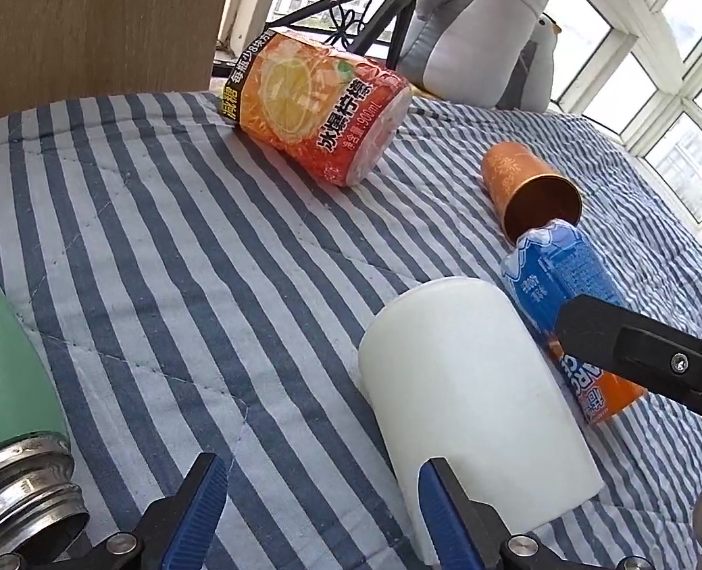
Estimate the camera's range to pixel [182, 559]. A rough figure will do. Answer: Looks like 0.07 meters.
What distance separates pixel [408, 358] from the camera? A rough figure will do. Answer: Roughly 0.15 meters.
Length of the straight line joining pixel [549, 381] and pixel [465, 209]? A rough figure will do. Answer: They're about 0.21 meters apart.
